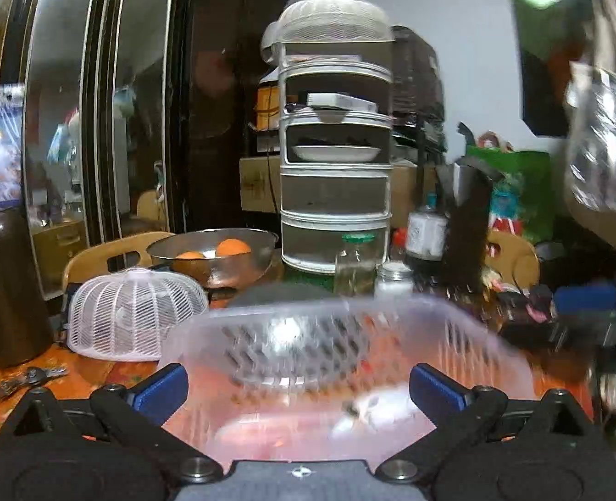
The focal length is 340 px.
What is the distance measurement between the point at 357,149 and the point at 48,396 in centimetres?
62.0

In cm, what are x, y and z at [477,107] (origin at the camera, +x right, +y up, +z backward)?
(64.9, 56.5, -111.9)

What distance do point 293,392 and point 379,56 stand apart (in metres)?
0.597

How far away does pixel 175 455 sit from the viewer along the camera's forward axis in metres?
0.058

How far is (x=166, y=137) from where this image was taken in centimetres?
111.1

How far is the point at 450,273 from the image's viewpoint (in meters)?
0.517

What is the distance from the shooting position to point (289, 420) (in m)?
0.331

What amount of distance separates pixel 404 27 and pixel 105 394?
1.222m

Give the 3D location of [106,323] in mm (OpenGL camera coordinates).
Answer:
(-246, -83, -357)

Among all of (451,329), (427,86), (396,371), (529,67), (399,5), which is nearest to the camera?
(451,329)

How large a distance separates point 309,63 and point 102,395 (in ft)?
2.048

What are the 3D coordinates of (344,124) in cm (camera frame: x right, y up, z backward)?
(6.6, 23.0, -59.1)

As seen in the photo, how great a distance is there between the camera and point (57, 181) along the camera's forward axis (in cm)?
82.3

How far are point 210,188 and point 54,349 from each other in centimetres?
96.1

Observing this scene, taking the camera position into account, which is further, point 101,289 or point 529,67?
point 529,67

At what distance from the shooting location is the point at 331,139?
0.614 metres

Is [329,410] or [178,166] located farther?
[178,166]

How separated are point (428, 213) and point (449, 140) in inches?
34.97

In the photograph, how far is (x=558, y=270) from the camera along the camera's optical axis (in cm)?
79.3

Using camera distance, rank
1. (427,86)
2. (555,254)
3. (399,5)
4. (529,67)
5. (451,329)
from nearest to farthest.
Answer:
(451,329), (529,67), (555,254), (427,86), (399,5)

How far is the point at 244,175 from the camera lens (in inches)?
54.15

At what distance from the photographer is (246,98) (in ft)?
4.544

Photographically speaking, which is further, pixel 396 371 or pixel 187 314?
pixel 187 314
